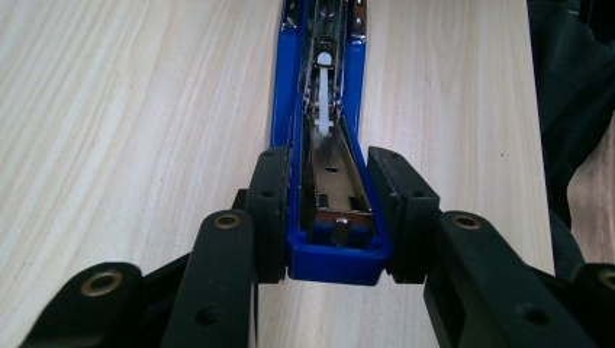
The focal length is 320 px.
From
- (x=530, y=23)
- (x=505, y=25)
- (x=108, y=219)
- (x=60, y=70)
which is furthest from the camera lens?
(x=530, y=23)

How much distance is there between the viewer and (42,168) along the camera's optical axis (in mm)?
166

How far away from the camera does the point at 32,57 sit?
18.7 cm

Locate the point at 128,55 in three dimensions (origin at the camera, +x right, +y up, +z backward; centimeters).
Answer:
(-11.1, 7.4, -19.4)

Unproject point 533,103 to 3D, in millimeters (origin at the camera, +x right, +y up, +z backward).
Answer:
(153, 48, -212)

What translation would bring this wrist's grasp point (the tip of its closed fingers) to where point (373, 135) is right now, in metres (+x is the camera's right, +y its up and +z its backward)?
(0.030, 0.025, -0.080)

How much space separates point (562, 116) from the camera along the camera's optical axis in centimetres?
24.2

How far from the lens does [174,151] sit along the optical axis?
0.176 meters

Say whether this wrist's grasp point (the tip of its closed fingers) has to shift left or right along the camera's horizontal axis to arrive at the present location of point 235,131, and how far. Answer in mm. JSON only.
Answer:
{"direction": "left", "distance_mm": 52}

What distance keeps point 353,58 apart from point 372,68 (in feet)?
0.062

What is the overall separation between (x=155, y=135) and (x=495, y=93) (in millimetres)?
218

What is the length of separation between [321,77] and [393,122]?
5.9 centimetres

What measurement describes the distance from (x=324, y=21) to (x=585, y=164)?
0.211 meters

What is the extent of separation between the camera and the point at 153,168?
17.2 centimetres

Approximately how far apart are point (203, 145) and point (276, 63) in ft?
0.221

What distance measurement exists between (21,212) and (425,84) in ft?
0.793

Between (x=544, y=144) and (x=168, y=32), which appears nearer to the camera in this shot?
(x=168, y=32)

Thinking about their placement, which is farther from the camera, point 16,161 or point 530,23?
point 530,23

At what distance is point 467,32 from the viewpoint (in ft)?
0.746

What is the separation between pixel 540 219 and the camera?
183 mm

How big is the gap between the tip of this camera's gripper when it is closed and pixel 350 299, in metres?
0.078

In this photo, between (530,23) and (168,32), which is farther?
(530,23)

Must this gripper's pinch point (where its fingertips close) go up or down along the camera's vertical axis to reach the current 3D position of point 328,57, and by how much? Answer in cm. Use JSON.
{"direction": "up", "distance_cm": 6.7}

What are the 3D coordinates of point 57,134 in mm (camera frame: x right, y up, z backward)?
(-139, 22, -173)

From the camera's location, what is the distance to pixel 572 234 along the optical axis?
0.681 feet

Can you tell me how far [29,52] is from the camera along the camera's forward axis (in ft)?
0.617

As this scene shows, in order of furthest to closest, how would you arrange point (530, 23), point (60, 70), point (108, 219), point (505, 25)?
point (530, 23) → point (505, 25) → point (60, 70) → point (108, 219)
